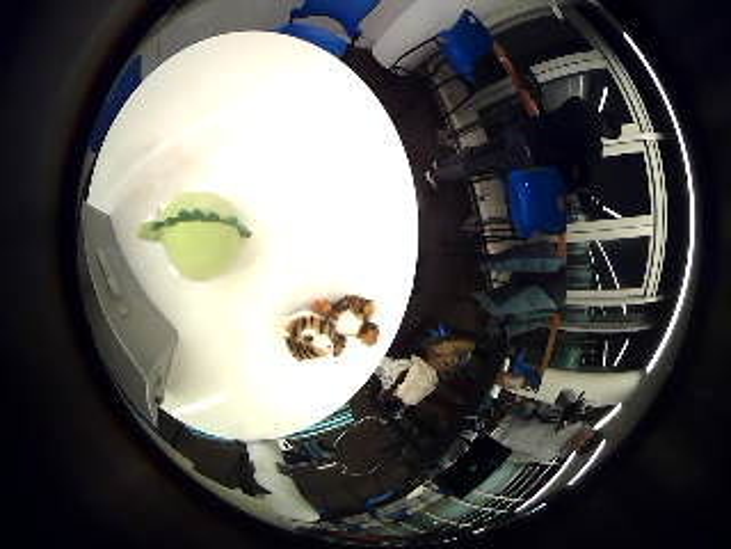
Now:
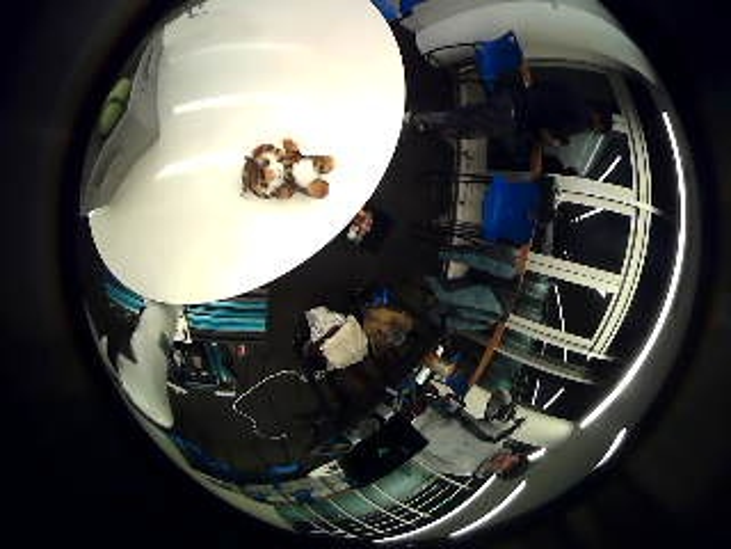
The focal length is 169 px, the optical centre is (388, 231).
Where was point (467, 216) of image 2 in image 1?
[492, 211]
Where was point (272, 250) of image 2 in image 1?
[344, 379]
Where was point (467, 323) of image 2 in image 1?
[525, 325]
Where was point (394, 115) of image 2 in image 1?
[403, 186]
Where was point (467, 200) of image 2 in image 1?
[486, 195]
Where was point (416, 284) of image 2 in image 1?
[465, 299]
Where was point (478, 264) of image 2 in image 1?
[521, 267]
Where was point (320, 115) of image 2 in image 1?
[331, 240]
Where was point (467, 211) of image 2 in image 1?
[490, 206]
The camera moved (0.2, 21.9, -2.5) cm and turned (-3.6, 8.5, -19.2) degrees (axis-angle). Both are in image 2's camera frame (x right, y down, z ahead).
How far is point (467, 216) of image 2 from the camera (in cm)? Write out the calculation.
Same point in image 1: (492, 211)
Lens distortion: too large to triangulate
Depth by eye ≈ 232.3 cm
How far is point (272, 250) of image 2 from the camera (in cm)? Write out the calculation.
Same point in image 1: (344, 379)
Lens distortion: too large to triangulate
Depth by eye ≈ 31.8 cm
